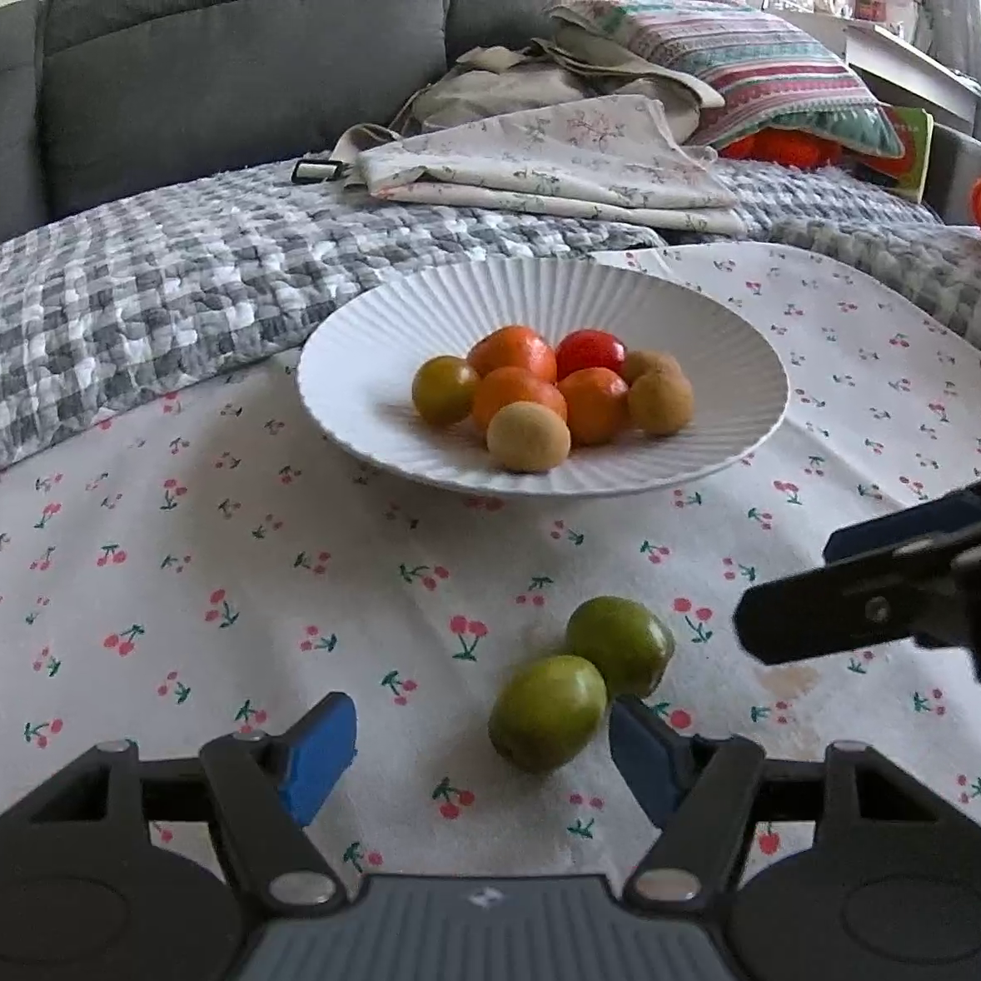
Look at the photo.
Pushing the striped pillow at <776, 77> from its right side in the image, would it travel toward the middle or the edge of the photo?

the middle

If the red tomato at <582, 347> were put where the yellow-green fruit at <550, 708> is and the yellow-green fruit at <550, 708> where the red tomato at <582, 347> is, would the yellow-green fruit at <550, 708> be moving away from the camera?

yes

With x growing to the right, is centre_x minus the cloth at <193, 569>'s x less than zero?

no

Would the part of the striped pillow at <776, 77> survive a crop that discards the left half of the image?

yes

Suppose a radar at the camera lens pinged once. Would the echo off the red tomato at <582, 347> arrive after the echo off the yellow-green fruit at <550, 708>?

yes

